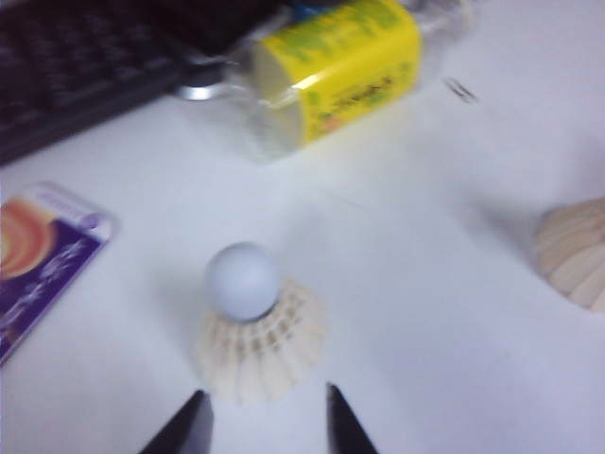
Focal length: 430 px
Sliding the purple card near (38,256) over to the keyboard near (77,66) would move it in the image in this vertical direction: up.
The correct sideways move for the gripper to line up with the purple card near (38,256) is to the left.
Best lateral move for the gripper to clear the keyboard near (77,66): right.
